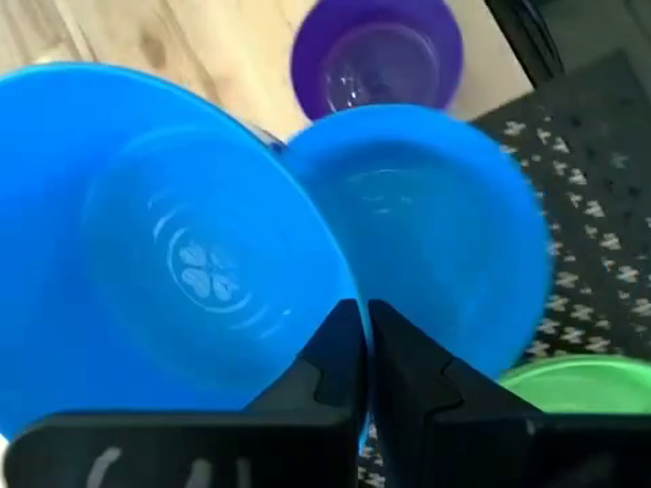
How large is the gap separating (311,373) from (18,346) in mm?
115

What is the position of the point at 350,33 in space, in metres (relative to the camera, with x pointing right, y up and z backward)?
(0.019, 0.161, -0.335)

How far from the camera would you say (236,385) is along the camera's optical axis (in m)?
0.149

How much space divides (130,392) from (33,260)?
53 mm

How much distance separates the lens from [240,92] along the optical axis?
37.5 cm

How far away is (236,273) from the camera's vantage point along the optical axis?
14.2 cm

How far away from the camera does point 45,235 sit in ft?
0.459

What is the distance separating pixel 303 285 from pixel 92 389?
0.077 metres

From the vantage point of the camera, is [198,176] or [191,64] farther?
[191,64]

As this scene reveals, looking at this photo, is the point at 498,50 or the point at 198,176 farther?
the point at 498,50

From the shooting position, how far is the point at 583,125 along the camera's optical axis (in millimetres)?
195

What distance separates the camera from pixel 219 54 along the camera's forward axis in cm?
38.0

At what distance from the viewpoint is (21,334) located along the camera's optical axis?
5.35 inches

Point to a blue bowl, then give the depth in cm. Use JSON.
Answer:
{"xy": [124, 258], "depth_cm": 14.9}

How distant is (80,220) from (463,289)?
0.458 ft

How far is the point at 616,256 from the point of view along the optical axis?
0.191 m

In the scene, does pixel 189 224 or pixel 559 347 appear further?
pixel 559 347

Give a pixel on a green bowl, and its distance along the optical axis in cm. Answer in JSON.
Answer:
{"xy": [597, 387], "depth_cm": 19.1}

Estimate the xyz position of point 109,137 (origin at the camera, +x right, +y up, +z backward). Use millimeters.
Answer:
(-62, 30, -126)

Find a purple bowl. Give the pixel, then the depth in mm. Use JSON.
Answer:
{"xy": [376, 57], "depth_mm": 350}
